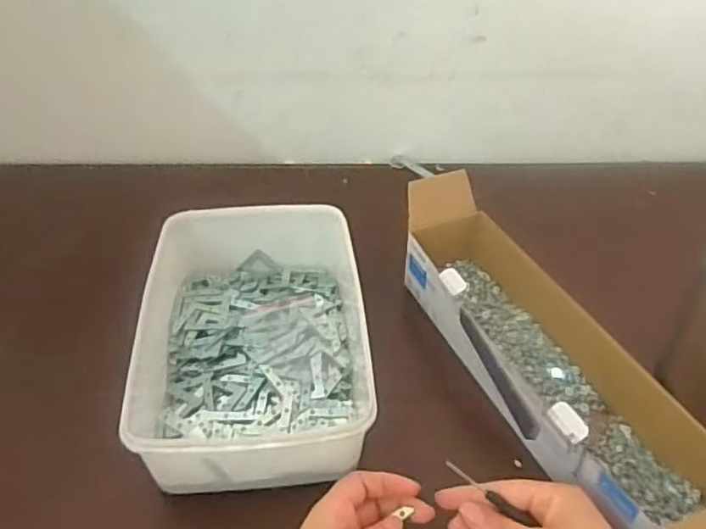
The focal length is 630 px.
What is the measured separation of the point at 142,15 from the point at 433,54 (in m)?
0.361

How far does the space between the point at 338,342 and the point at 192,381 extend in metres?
0.129

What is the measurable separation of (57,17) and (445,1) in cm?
47.6

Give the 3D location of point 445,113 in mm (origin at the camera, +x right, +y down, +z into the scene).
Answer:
(124, -202, 833)

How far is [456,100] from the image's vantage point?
82.3 centimetres

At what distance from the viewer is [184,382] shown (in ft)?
1.730

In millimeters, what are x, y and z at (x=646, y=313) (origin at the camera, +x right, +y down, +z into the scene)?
(385, 64, 820)

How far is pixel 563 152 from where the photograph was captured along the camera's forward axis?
34.51 inches

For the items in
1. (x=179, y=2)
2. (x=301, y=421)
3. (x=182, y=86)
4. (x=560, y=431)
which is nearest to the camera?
(x=560, y=431)

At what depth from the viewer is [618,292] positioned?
0.833 m

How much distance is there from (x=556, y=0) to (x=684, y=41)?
199mm

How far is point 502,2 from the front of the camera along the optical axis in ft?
2.434

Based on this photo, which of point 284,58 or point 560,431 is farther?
point 284,58

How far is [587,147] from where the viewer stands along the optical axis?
883mm

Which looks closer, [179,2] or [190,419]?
[190,419]

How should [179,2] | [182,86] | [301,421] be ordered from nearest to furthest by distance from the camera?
1. [301,421]
2. [179,2]
3. [182,86]

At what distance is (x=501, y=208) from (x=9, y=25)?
26.84 inches

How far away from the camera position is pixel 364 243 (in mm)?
827

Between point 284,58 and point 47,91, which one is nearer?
point 284,58

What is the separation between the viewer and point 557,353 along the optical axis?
554mm

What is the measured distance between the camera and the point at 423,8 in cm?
74.5

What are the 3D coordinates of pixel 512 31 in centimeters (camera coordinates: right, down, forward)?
(19.7, -28.6, 76.8)

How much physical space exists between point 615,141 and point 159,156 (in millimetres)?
653
